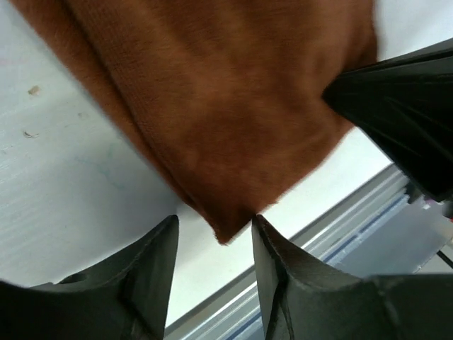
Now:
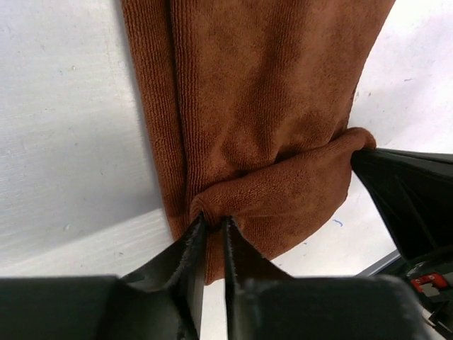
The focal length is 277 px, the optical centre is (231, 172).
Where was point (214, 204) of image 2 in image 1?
moved
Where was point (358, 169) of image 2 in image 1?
moved
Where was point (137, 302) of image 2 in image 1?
on the gripper
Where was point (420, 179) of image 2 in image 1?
moved
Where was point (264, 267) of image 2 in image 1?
on the gripper
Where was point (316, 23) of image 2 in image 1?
out of view
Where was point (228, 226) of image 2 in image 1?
on the gripper
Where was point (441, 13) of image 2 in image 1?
out of view
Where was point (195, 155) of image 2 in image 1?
moved
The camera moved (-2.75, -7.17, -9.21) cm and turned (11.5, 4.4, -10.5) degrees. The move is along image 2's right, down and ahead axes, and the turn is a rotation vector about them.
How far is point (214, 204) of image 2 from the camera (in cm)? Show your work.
In image 1: it moved, so can't triangulate
Depth by eye ≈ 14.4 cm
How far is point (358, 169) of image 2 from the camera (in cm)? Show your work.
In image 1: it moved, so can't triangulate
Depth by eye ≈ 19.6 cm
